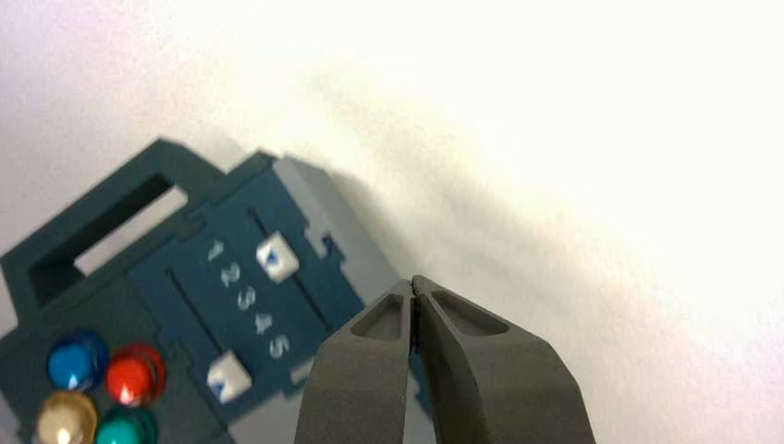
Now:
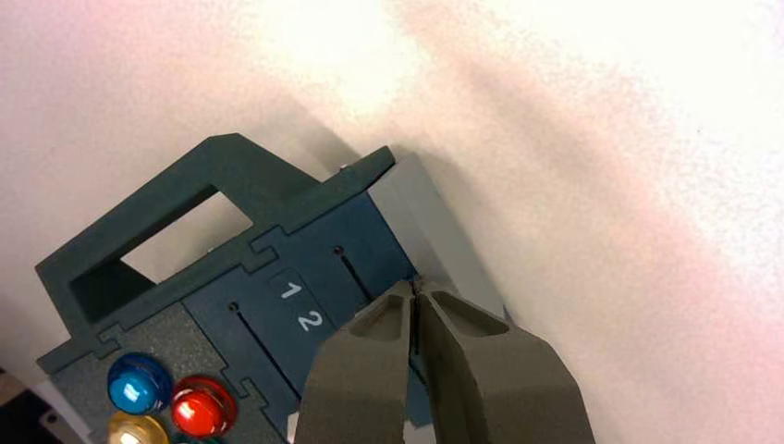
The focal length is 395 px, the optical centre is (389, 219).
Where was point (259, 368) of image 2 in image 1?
[187, 327]
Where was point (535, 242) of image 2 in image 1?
[426, 240]
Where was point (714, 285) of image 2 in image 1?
[565, 262]
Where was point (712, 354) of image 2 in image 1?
[579, 323]
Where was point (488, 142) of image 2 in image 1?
[380, 164]
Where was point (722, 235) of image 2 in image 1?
[560, 221]
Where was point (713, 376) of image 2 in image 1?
[585, 343]
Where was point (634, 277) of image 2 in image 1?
[506, 261]
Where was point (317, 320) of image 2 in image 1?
[236, 276]
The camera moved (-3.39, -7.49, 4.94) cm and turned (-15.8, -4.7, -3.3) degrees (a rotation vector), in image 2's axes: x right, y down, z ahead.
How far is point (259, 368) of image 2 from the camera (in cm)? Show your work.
In image 1: (187, 327)
Lens distortion: small
With the camera's turn undone = (187, 327) rotated by (15.8, 4.7, 3.3) degrees = (229, 204)
Shift in y = 204 − 368 = -164 px
Pixels from centre = 204 − 219 = -15 px
Depth = (focal length × move down − pixels from centre × move ahead) ÷ shift = (395 × (-7.49) − (-15) × 4.94) ÷ (-164) = (-2958.55 − (-74.1)) ÷ (-164) = -2884.45 ÷ (-164) = 17.6 cm
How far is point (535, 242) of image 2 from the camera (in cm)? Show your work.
In image 1: (426, 240)
Lens distortion: small
With the camera's turn undone = (426, 240) rotated by (15.8, 4.7, 3.3) degrees = (462, 132)
Shift in y = 132 − 242 = -110 px
Pixels from centre = 132 − 219 = -87 px
Depth = (focal length × move down − pixels from centre × move ahead) ÷ shift = (395 × (-7.49) − (-87) × 4.94) ÷ (-110) = (-2958.55 − (-429.78)) ÷ (-110) = -2528.77 ÷ (-110) = 23.0 cm
